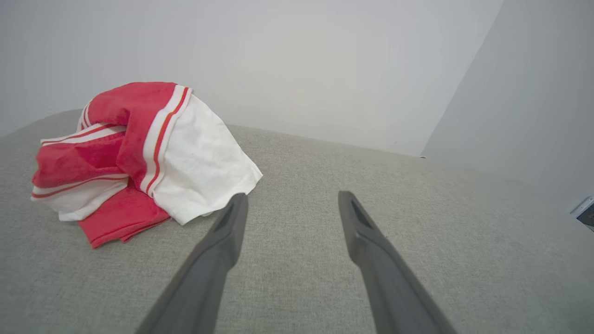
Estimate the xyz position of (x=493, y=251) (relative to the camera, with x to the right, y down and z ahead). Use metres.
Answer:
(0.250, 0.116, 0.276)

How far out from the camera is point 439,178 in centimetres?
39.5

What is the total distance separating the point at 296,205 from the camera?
27.1cm

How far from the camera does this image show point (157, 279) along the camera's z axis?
182mm

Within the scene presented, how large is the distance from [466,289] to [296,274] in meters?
0.179

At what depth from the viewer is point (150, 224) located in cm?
20.7

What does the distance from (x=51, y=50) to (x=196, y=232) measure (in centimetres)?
65.3

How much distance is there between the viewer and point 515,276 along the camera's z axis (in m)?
0.252

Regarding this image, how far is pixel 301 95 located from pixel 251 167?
1.308 ft

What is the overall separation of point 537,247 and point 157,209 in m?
0.488

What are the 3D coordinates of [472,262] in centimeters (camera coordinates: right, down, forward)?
(20.3, 11.9, 25.4)

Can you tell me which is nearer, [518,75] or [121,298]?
[121,298]

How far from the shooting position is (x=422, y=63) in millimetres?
599

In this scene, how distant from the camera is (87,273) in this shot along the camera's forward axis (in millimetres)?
174

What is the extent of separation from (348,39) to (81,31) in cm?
62.5

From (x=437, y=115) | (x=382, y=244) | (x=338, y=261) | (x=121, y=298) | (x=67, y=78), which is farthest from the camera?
(x=437, y=115)

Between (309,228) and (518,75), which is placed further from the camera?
(518,75)

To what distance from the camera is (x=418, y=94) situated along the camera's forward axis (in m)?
0.641

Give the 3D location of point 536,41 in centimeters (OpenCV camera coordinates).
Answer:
(67.2, -33.1, 59.0)

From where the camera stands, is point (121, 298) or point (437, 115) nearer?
point (121, 298)

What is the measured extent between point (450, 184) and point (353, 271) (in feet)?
0.904

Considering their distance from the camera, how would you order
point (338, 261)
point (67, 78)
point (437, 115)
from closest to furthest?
1. point (338, 261)
2. point (67, 78)
3. point (437, 115)

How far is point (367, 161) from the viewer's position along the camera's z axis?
1.293 ft
